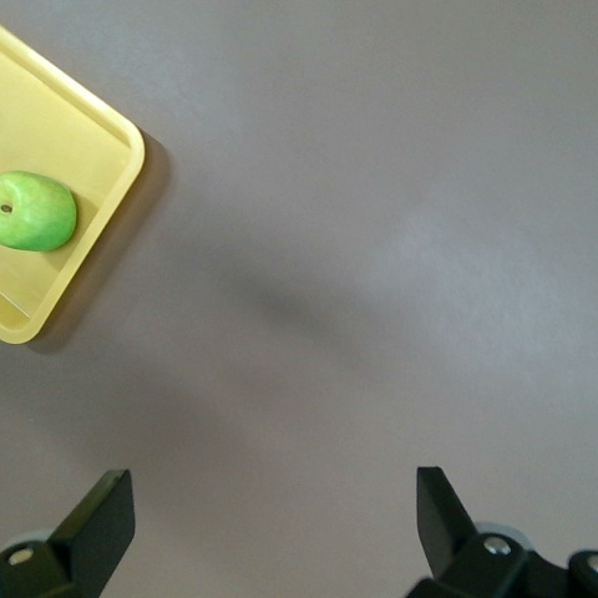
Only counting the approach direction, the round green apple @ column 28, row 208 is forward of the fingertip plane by 294 millimetres.
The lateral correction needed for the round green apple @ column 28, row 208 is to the left.
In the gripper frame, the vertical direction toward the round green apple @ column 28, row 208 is up.
